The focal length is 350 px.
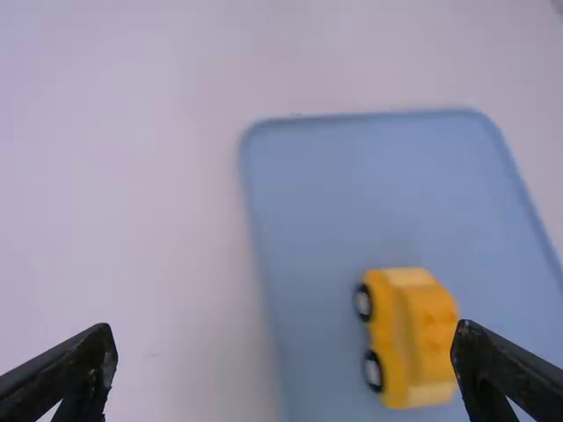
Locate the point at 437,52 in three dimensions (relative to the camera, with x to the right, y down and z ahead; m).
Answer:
(0.174, -0.183, 0.385)

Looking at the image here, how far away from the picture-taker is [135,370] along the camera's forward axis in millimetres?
233

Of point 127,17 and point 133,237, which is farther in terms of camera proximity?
point 127,17

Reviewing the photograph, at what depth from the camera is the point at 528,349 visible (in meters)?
0.283

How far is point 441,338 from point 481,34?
14.94 inches

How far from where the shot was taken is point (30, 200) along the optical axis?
259 mm

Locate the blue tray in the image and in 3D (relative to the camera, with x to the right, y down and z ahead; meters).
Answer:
(338, 199), at (0.048, -0.014, 0.299)

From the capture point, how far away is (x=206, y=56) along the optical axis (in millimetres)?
330

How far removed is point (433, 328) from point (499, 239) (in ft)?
0.495

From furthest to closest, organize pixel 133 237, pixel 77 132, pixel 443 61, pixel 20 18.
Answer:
1. pixel 443 61
2. pixel 20 18
3. pixel 77 132
4. pixel 133 237

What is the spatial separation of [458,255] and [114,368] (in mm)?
287

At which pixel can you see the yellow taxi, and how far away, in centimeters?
(412, 338), 21.7 centimeters

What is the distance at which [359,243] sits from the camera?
28.9cm

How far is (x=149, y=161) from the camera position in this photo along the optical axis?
11.21 inches

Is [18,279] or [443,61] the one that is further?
[443,61]

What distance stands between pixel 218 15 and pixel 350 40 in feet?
0.462

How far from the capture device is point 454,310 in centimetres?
22.0

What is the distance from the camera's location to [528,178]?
342mm

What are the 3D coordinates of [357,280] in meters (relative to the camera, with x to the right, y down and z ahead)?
(0.060, 0.053, 0.278)
